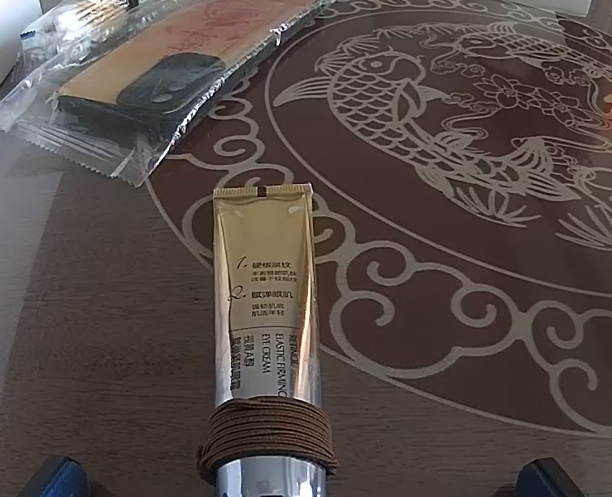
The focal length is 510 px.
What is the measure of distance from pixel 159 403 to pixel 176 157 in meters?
0.103

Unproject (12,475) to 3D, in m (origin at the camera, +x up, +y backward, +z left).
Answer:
(-0.056, -0.107, 0.077)

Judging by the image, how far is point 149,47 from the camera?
0.235 meters

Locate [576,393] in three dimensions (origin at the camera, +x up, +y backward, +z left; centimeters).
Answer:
(-3.8, -12.5, -7.7)

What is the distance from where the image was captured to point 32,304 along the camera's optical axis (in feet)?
0.474

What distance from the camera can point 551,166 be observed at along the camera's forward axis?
194 mm

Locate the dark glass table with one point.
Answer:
(477, 324)

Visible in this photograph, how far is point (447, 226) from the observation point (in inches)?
6.59

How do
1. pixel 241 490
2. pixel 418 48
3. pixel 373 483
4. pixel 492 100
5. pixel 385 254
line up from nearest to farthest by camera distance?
pixel 241 490 < pixel 373 483 < pixel 385 254 < pixel 492 100 < pixel 418 48

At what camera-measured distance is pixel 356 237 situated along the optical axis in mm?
163

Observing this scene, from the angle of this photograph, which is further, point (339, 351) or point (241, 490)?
point (339, 351)

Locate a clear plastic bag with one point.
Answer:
(162, 74)

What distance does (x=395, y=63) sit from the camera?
0.247 meters

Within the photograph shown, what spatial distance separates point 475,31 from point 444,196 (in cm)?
17.0

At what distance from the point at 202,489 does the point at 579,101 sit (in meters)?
0.253

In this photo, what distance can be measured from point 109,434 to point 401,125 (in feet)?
0.530

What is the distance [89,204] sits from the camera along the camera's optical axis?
6.90 inches

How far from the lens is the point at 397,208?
0.173m
